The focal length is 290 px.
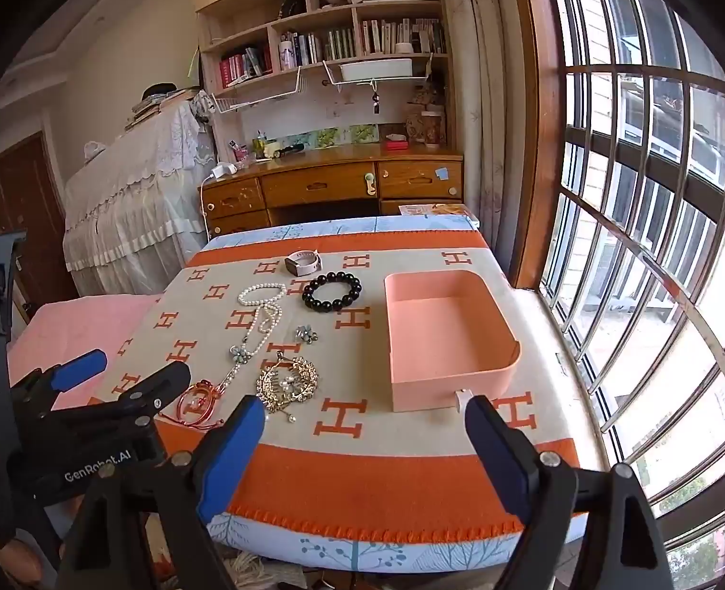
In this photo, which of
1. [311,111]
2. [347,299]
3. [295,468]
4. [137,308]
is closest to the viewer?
[295,468]

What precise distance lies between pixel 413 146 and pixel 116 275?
1.85 metres

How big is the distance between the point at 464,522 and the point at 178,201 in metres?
1.55

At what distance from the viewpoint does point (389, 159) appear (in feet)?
3.40

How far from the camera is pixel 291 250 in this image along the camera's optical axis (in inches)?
22.96

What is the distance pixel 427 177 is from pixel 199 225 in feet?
3.71

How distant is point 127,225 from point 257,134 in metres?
0.91

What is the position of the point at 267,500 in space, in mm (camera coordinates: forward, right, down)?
(201, -85, 179)

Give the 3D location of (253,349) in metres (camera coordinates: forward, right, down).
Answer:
(0.362, -0.144, 0.070)

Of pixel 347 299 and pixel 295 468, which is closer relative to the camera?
pixel 295 468

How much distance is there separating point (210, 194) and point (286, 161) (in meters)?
0.39

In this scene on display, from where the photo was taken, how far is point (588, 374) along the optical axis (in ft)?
1.96

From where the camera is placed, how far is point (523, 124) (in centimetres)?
71.6

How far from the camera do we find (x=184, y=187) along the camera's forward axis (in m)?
1.20

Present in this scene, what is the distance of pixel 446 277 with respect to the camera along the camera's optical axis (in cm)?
38.2

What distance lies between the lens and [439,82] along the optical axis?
1.14 metres

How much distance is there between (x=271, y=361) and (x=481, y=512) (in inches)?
11.18

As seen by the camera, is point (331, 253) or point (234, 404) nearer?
point (234, 404)

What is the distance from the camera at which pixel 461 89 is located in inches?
32.70

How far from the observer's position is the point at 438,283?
38.7cm

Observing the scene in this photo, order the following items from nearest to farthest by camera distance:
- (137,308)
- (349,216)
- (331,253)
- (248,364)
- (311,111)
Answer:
(248,364)
(331,253)
(137,308)
(349,216)
(311,111)

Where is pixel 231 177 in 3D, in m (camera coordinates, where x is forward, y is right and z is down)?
(1.144, -0.582, -0.535)

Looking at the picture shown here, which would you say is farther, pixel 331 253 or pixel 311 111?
pixel 311 111
